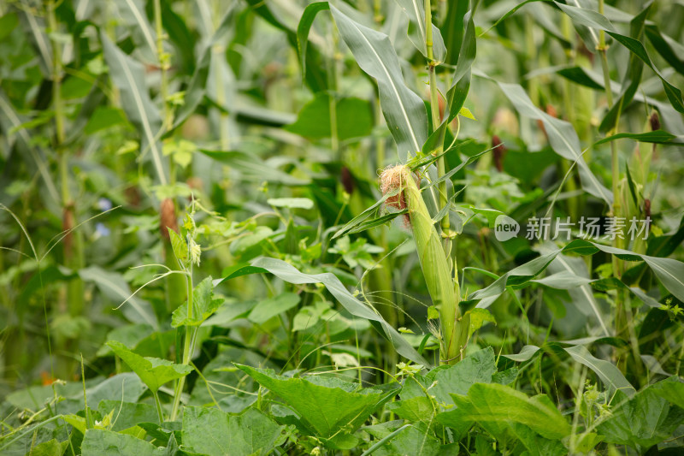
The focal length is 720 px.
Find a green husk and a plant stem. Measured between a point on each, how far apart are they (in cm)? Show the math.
Green husk: at (432, 263), depth ~ 97.3 cm
Plant stem: at (185, 348), depth ~ 102.0 cm
Offset across the image ~ 36.4 cm
Depth offset = 102.0 - 97.3 = 4.7 cm
Distance = sqrt(offset across the image**2 + depth offset**2) = sqrt(36.4**2 + 4.7**2) = 36.7 cm
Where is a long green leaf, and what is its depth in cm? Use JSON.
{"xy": [339, 295], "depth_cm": 97.2}
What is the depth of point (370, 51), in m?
1.09
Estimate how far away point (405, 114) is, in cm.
106.6
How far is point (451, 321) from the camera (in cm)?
99.1
